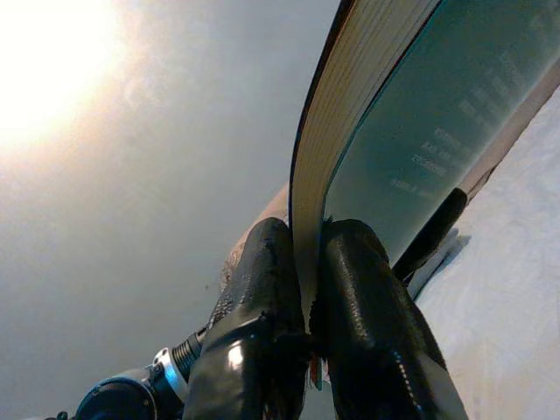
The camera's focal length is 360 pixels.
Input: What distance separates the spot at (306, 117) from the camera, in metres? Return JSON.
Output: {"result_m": 0.067}
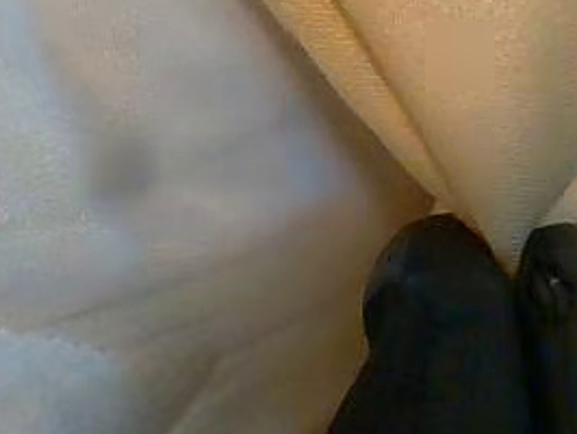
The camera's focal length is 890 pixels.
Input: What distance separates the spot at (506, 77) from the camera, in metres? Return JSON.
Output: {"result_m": 0.079}
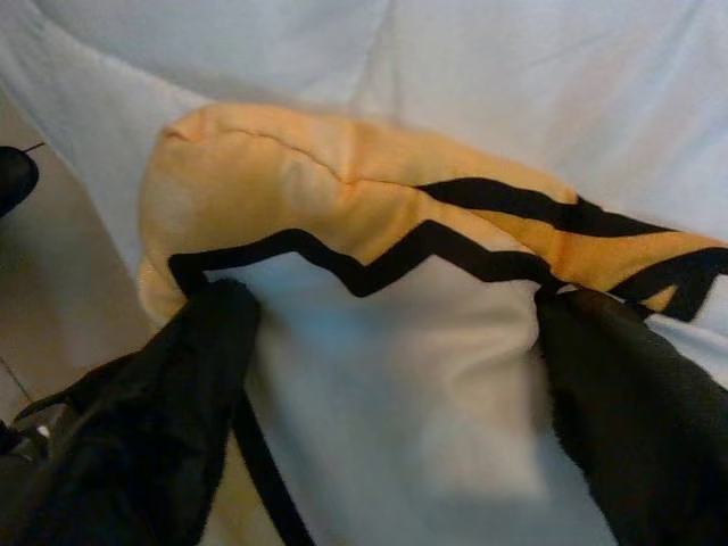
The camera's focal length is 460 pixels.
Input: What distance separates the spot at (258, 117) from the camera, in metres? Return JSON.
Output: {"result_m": 0.083}
